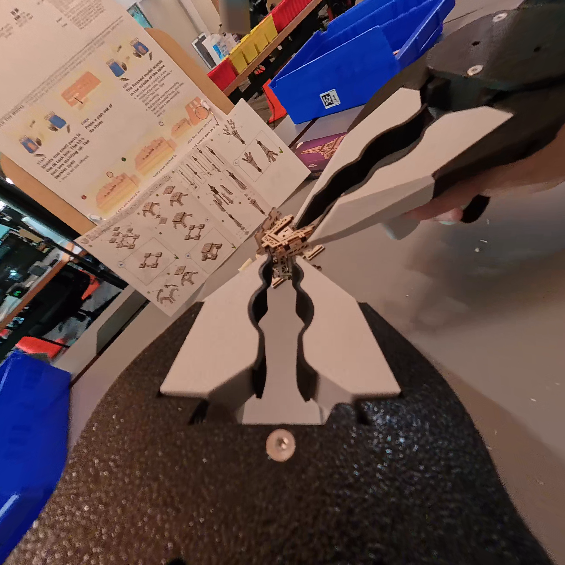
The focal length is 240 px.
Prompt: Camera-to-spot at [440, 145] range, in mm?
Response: ~111 mm

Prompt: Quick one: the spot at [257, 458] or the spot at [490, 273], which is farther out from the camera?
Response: the spot at [490, 273]

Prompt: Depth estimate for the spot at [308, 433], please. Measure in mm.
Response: ~52 mm

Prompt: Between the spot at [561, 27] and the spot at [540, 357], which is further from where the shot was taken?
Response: the spot at [540, 357]

